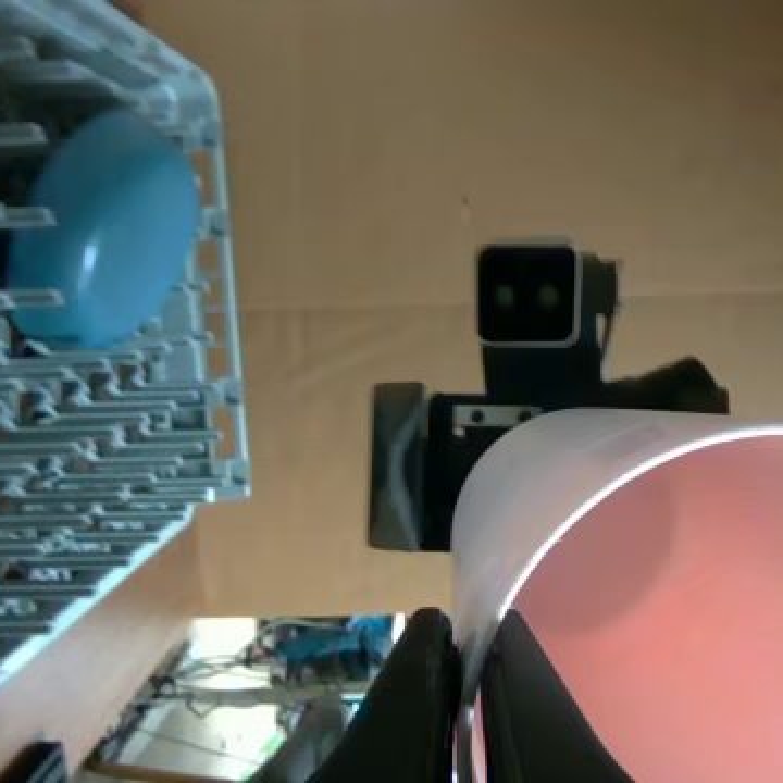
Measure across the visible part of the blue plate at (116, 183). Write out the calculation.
True size ~ 18.2 cm
Edges: (59, 344), (153, 126)
Apparent size = sqrt((153 - 59)**2 + (344 - 126)**2) = 237 px
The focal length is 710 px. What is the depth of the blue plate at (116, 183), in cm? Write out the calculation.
Depth = focal length * true size / apparent size = 710 * 18.2 / 237 = 54.5 cm
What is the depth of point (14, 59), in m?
0.477
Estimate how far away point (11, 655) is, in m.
0.492
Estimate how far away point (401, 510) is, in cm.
26.8
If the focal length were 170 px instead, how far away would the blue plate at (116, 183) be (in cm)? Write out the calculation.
Depth = focal length * true size / apparent size = 170 * 18.2 / 237 = 13.1 cm
